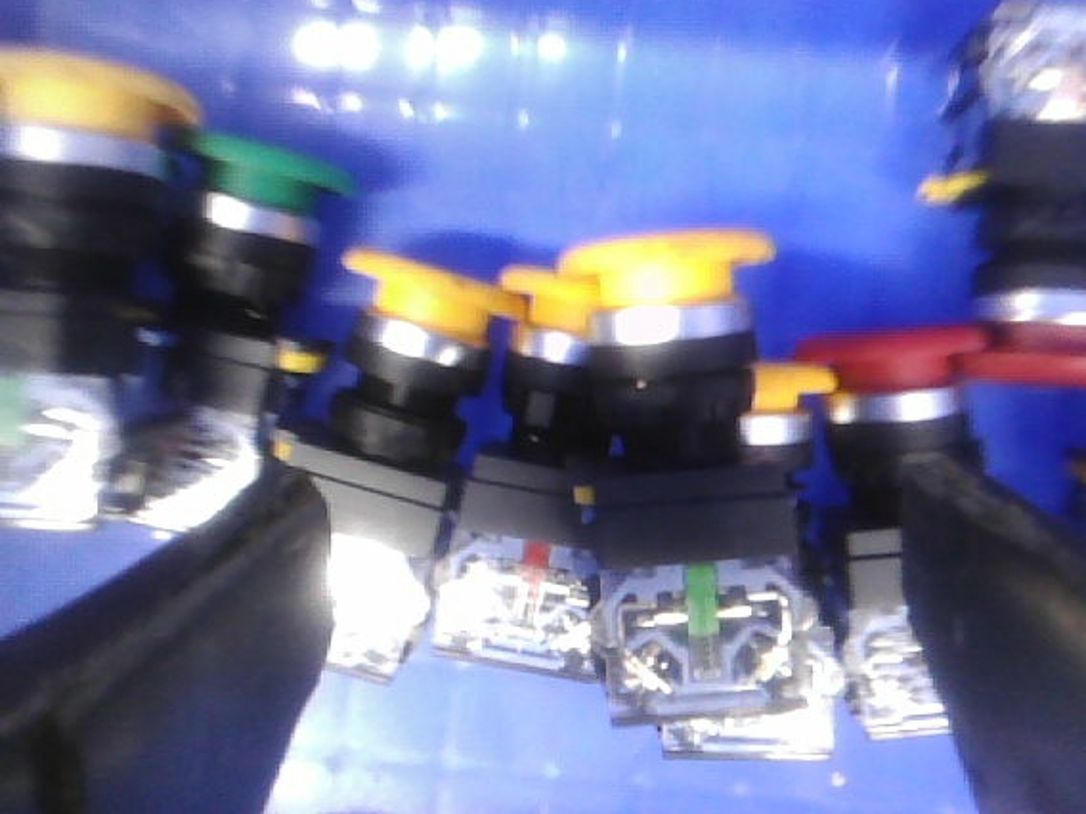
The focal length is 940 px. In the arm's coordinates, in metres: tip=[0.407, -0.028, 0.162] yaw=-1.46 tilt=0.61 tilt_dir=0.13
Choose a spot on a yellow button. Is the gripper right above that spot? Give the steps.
Yellow button: pixel (48, 86)
Where the gripper would land: (604, 579)
Offset right in the image ≈ -0.092 m
Offset up in the image ≈ 0.075 m
Image right, in the arm's axes = (cos(yaw), sin(yaw)) = (cos(-1.46), sin(-1.46)) = (0.111, -0.994)
Image up, in the arm's axes = (-sin(yaw), cos(yaw)) = (0.994, 0.111)
Move = offset right × image right + offset up × image up = -0.092 × (0.111, -0.994) + 0.075 × (0.994, 0.111) = (0.064, 0.100) m
Target = tip + move = (0.407, -0.028) + (0.064, 0.100) = (0.471, 0.072) m
Length of the move = √(0.064² + 0.100²) = 0.119 m
Lined up (within 0.02 m)? 0.119 ≥ 0.02, so no
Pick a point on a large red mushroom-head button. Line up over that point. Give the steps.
Large red mushroom-head button: pixel (882, 360)
Where the gripper would land: (604, 579)
Offset right in the image ≈ 0.052 m
Offset up in the image ≈ 0.043 m
Image right, in the arm's axes = (cos(yaw), sin(yaw)) = (cos(-1.46), sin(-1.46)) = (0.111, -0.994)
Image up, in the arm's axes = (-sin(yaw), cos(yaw)) = (0.994, 0.111)
Move = offset right × image right + offset up × image up = 0.052 × (0.111, -0.994) + 0.043 × (0.994, 0.111) = (0.049, -0.047) m
Target = tip + move = (0.407, -0.028) + (0.049, -0.047) = (0.456, -0.075) m
Length of the move = √(0.049² + (-0.047)²) = 0.068 m
Already lined up (within 0.02 m)? 0.068 ≥ 0.02, so no
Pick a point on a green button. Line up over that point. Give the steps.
Green button: pixel (264, 174)
Where the gripper would land: (604, 579)
Offset right in the image ≈ -0.067 m
Offset up in the image ≈ 0.073 m
Image right, in the arm's axes = (cos(yaw), sin(yaw)) = (cos(-1.46), sin(-1.46)) = (0.111, -0.994)
Image up, in the arm's axes = (-sin(yaw), cos(yaw)) = (0.994, 0.111)
Move = offset right × image right + offset up × image up = -0.067 × (0.111, -0.994) + 0.073 × (0.994, 0.111) = (0.065, 0.075) m
Target = tip + move = (0.407, -0.028) + (0.065, 0.075) = (0.472, 0.047) m
Length of the move = √(0.065² + 0.075²) = 0.099 m
Already lined up (within 0.02 m)? 0.099 ≥ 0.02, so no
